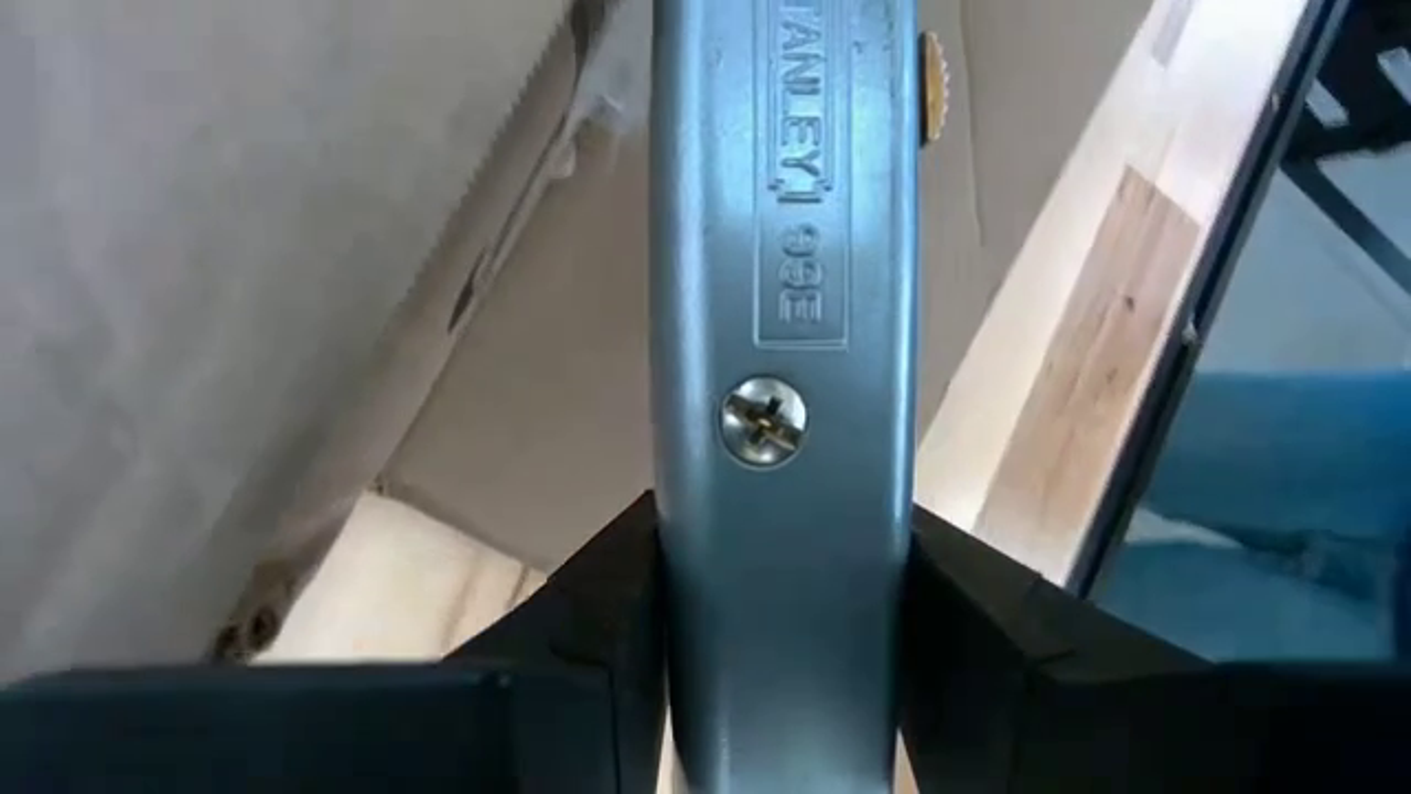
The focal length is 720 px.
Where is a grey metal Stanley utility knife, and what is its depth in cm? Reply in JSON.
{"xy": [785, 106], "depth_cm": 7.0}
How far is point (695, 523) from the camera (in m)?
0.076
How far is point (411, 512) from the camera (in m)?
0.176
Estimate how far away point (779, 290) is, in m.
0.072
